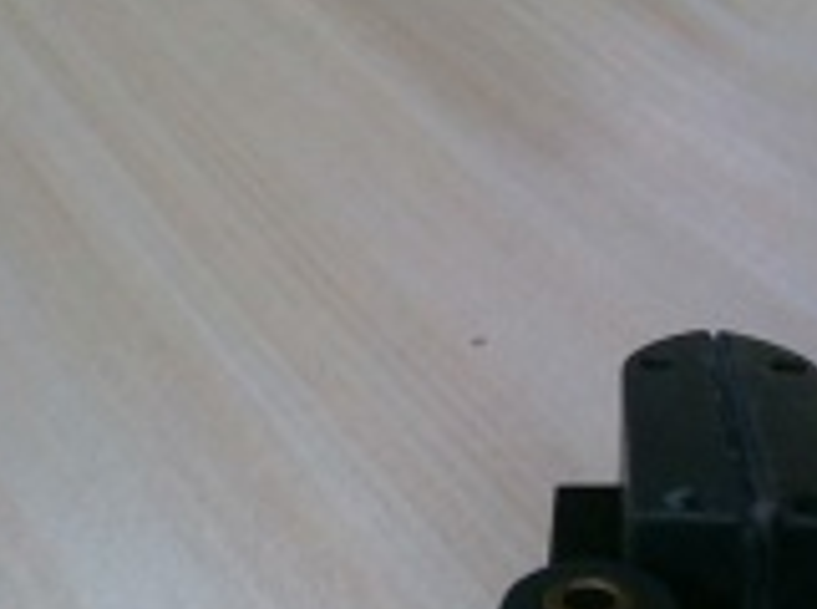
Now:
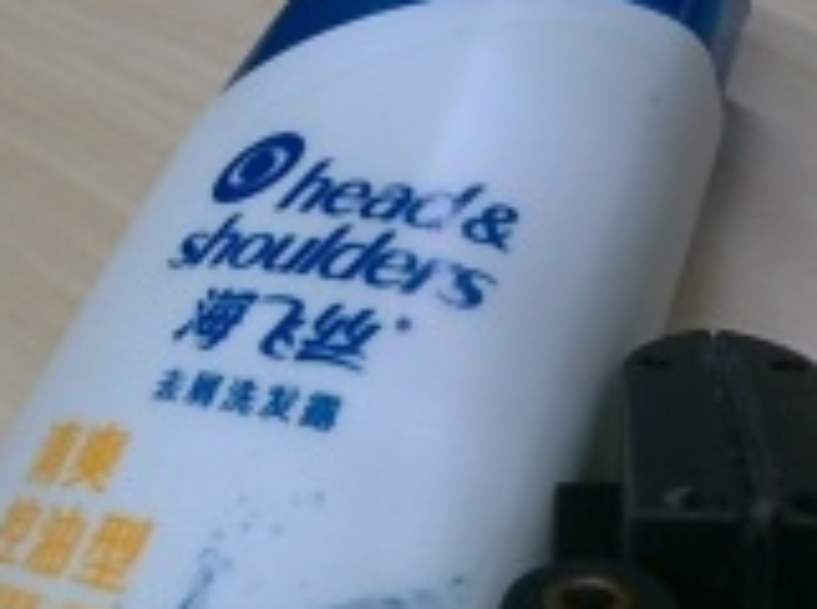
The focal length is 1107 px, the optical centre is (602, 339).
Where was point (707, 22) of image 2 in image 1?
moved
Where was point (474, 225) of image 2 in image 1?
moved
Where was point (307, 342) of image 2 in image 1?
moved
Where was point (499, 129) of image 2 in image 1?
moved
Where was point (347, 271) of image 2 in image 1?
moved
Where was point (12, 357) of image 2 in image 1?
hidden
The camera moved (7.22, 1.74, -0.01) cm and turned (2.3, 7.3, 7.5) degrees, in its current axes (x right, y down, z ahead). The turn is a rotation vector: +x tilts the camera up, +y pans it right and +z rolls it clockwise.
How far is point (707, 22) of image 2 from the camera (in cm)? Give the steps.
In image 1: it moved, so can't triangulate
Depth by eye: about 12.0 cm
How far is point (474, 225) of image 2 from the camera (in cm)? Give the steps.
In image 1: it moved, so can't triangulate
Depth by eye: about 10.6 cm
